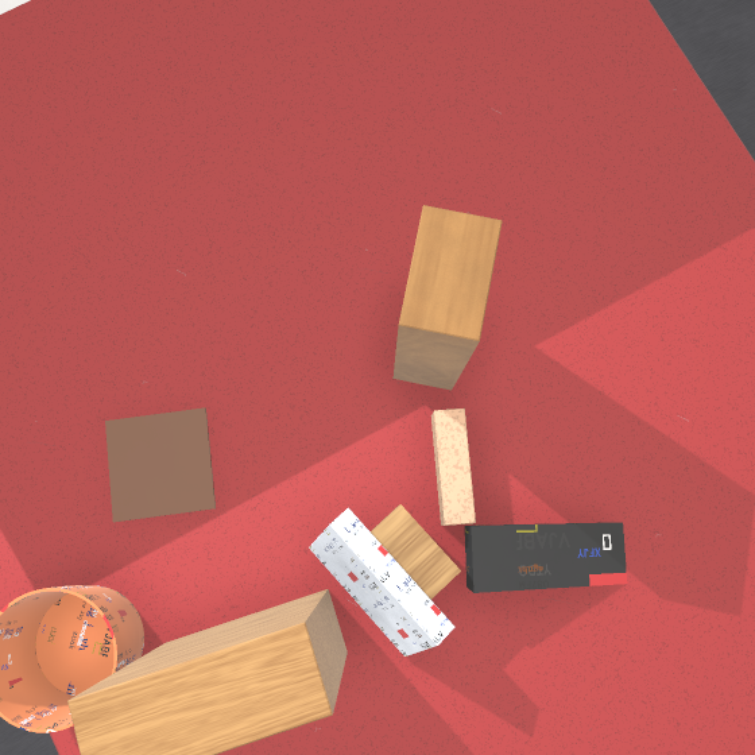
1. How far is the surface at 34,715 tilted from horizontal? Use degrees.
88 deg
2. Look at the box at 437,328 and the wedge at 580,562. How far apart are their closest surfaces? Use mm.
114 millimetres
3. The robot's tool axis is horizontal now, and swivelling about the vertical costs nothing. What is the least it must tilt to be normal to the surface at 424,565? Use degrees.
90 deg
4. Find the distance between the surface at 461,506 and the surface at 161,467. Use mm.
253 millimetres
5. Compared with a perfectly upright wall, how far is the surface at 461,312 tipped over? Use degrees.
90 deg
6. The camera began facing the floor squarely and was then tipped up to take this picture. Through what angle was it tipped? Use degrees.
10 deg
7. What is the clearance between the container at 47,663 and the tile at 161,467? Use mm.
52 millimetres
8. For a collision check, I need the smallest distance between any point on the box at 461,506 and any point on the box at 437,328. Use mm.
21 millimetres
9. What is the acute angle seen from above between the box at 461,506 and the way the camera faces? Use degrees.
4 deg
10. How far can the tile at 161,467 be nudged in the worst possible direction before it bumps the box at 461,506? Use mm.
186 millimetres
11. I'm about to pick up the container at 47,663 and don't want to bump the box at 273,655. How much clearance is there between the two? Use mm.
12 millimetres
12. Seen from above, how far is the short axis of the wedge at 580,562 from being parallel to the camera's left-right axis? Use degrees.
89 deg
